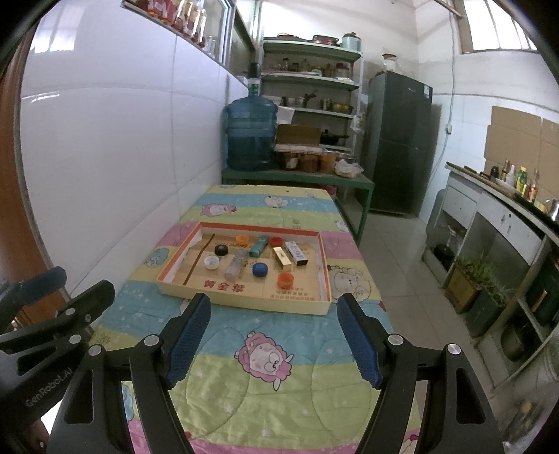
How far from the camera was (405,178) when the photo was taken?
1.891 meters

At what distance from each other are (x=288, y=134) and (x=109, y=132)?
3.232 feet

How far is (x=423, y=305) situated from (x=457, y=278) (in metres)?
0.283

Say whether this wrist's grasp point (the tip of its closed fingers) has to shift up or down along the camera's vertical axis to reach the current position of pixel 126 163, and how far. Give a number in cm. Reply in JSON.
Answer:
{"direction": "up", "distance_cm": 18.7}

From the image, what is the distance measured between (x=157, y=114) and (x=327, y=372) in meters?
0.629

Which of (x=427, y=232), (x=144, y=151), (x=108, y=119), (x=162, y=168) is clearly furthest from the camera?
(x=427, y=232)

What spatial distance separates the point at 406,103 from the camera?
1463 mm

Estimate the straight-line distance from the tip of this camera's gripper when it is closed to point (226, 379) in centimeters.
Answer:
19.0

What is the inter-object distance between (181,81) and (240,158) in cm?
60.7

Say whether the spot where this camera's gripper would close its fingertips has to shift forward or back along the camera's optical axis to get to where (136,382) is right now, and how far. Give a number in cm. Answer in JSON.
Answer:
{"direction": "back", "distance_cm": 8.1}

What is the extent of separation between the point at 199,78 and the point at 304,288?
0.767 metres

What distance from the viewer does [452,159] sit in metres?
1.456

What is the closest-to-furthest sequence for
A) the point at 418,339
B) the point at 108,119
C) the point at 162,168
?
the point at 108,119 → the point at 162,168 → the point at 418,339

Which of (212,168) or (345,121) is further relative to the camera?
(345,121)

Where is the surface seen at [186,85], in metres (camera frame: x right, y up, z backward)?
(-0.279, 0.479, -0.506)

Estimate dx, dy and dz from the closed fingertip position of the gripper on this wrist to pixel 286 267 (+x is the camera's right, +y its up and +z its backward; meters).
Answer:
(0.020, -0.020, -0.291)

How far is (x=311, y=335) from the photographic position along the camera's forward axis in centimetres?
30.3

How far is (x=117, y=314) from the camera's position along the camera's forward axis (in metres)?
0.288

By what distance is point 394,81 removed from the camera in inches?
53.47

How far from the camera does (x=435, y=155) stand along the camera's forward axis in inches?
67.36

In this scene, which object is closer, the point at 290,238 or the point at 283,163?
the point at 290,238

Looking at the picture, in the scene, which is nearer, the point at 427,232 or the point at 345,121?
the point at 427,232

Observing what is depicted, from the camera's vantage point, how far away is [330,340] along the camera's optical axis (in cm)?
29.4

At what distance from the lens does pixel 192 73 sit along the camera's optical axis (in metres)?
0.519

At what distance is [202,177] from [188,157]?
16.1 centimetres

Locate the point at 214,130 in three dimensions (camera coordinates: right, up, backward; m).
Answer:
(-0.275, 0.485, -0.853)

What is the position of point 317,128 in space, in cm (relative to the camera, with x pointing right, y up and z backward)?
(23.5, 61.6, -107.9)
